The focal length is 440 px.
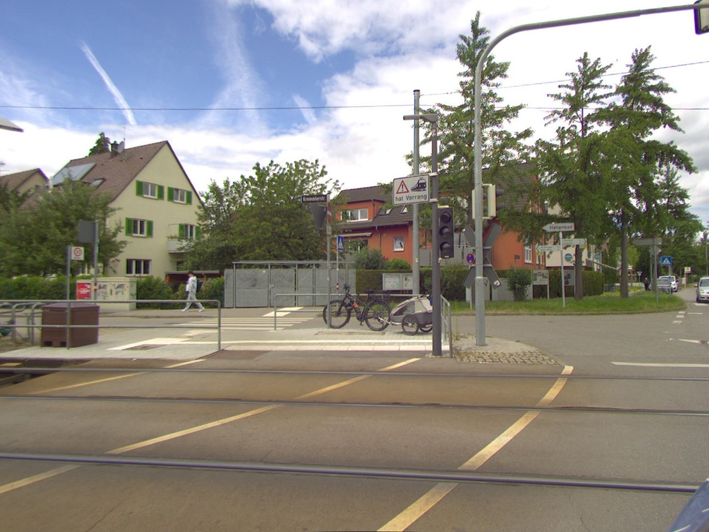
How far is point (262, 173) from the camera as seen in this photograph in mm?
24818

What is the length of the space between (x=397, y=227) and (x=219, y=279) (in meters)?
18.2

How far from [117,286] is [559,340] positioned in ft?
63.3

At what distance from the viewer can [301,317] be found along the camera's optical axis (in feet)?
55.8

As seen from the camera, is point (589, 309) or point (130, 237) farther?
point (130, 237)

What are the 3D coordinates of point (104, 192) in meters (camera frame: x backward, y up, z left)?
(-28.91, 4.61, 16.18)

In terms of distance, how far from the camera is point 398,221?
35.5 m

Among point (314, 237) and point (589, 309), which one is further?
point (314, 237)

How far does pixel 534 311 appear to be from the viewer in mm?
16969

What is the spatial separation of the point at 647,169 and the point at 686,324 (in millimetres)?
11643

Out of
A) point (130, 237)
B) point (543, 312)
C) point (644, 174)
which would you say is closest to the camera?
point (543, 312)

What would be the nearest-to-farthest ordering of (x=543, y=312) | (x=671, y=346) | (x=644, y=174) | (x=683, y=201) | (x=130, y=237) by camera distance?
(x=671, y=346)
(x=543, y=312)
(x=644, y=174)
(x=683, y=201)
(x=130, y=237)

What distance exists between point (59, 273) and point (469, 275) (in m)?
24.5

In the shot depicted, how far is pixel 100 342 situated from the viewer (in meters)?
9.88

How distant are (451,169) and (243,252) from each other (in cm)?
1414

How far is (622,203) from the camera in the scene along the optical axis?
19.6 m

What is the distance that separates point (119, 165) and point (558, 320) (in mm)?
34358

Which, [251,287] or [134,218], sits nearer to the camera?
[251,287]

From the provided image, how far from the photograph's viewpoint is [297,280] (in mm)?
21741

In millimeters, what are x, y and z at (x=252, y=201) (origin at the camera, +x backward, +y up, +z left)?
(-26213, 3701, 6051)

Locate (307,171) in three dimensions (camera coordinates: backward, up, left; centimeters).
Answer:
(-2849, 586, 303)

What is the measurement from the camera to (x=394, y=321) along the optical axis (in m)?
10.5

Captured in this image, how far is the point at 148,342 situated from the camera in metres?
9.78
